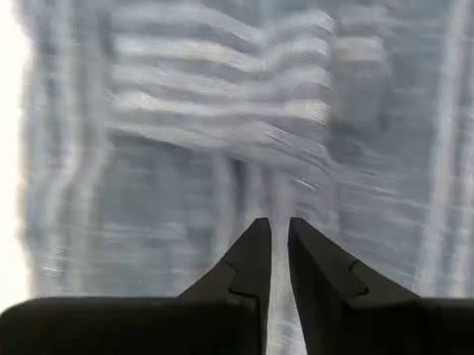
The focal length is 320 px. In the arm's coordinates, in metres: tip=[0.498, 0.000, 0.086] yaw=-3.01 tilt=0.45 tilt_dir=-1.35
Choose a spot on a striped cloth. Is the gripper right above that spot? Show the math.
Striped cloth: pixel (224, 111)
Spot straight below the gripper: (272, 223)
Error right in the image ≈ -0.025 m
Error up in the image ≈ 0.059 m
Image right, in the arm's axes = (cos(yaw), sin(yaw)) = (cos(-3.01), sin(-3.01)) = (-0.991, -0.131)
Image up, in the arm's axes = (-sin(yaw), cos(yaw)) = (0.131, -0.991)
Move = error right × image right + error up × image up = -0.025 × (-0.991, -0.131) + 0.059 × (0.131, -0.991) = (0.033, -0.055) m
New position = tip + move = (0.498, 0.000) + (0.033, -0.055) = (0.531, -0.055) m
Distance to move = √(0.033² + (-0.055)²) = 0.064 m
Lined up (within 0.02 m)? 0.064 ≥ 0.02, so no
